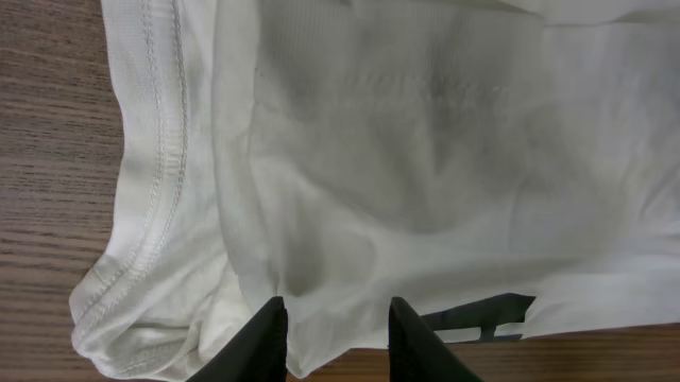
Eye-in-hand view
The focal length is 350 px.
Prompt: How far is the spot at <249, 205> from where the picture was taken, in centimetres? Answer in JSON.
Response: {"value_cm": 13.3}

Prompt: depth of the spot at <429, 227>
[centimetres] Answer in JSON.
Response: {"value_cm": 15.8}

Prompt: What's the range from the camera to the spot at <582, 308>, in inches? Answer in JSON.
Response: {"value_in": 8.7}

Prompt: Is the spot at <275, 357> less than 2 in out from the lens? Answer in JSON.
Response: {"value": false}

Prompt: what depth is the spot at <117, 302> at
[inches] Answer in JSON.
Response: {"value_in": 5.6}

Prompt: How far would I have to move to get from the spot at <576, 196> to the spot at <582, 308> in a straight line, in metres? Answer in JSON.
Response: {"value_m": 0.096}

